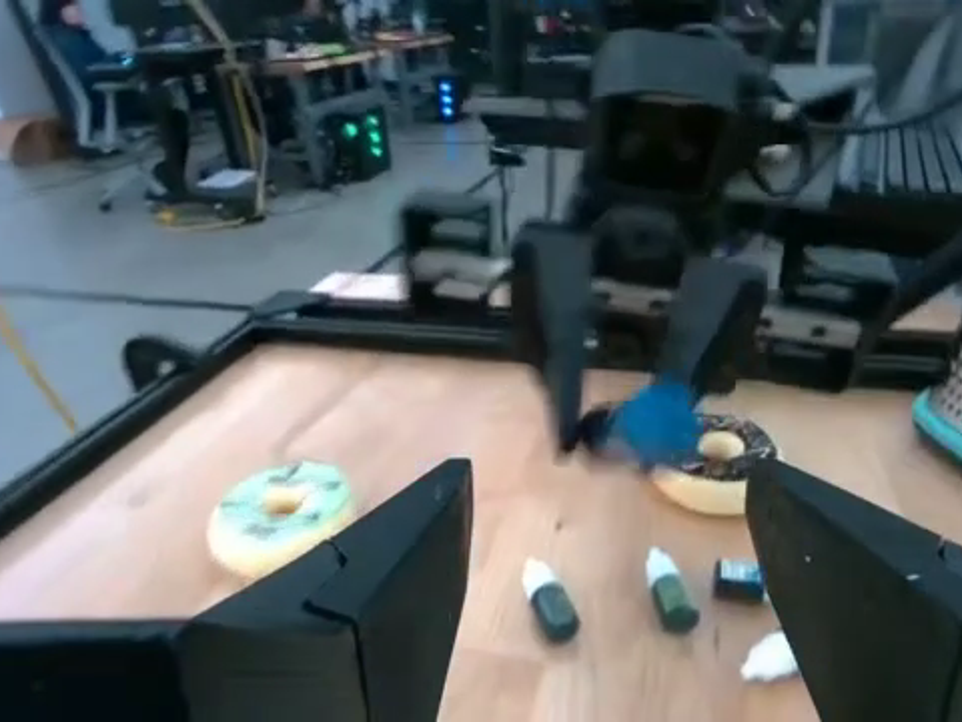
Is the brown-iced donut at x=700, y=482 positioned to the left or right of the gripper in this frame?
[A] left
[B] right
B
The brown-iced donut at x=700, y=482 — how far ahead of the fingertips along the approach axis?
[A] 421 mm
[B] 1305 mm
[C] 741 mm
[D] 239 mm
D
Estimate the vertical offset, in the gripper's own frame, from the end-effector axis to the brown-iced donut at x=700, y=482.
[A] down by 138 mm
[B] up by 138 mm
A
